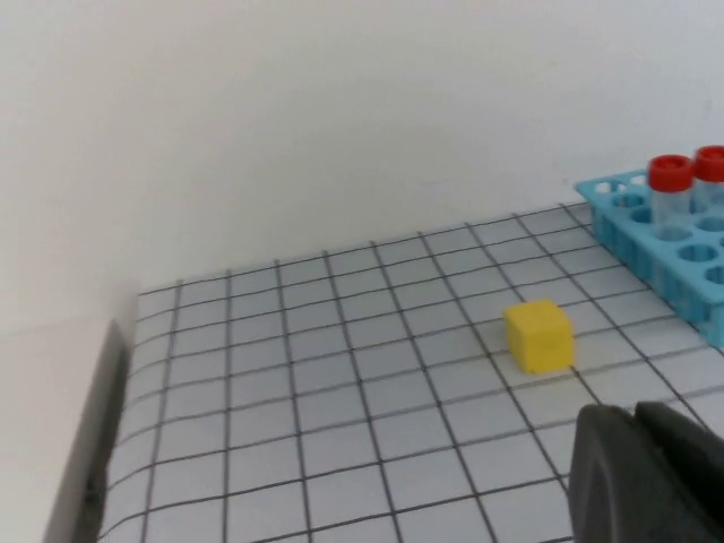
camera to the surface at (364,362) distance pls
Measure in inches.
Estimated at 21.5 in.
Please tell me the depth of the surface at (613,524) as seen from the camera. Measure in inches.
Its depth is about 3.2 in.
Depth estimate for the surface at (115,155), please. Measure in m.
Looks like 0.643 m.
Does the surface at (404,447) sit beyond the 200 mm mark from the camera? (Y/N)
Y.
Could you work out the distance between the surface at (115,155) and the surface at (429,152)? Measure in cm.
They're about 29.7 cm apart.
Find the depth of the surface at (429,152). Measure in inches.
Roughly 26.8 in.
